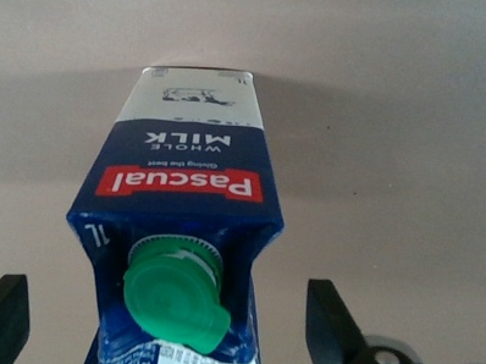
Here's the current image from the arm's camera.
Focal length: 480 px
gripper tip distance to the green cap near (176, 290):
3 centimeters
